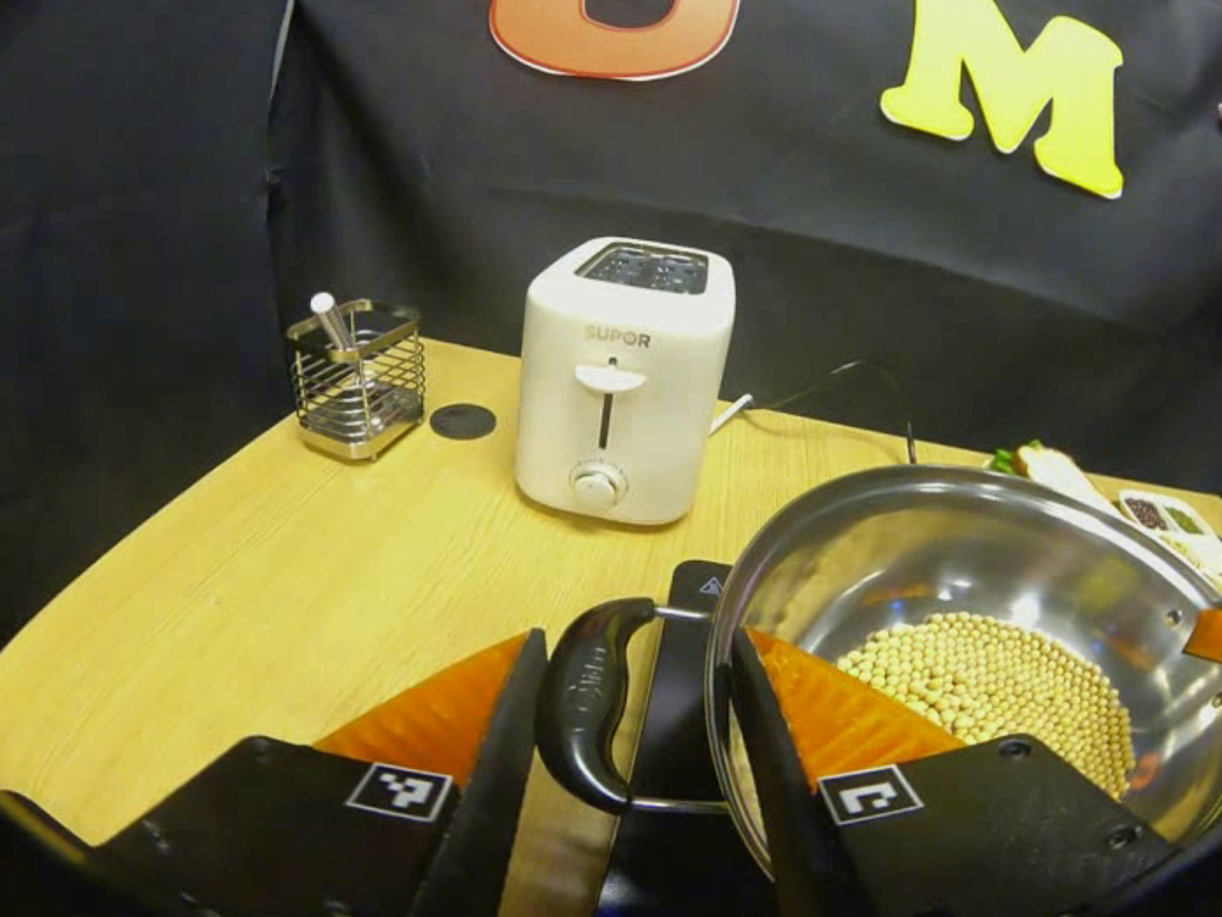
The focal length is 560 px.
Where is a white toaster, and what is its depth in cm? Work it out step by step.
Pixel: (632, 303)
Opposite edges: (522, 362), (718, 396)
Size in the image = √((718 - 522)² + (396 - 362)²) = 199 px
Real size ≈ 10.8 cm
Depth = focal length × real size / size in the image = 560 × 10.8 / 199 = 30.4 cm
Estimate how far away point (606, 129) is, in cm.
50.8
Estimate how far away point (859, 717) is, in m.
0.091
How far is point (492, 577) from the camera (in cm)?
28.0
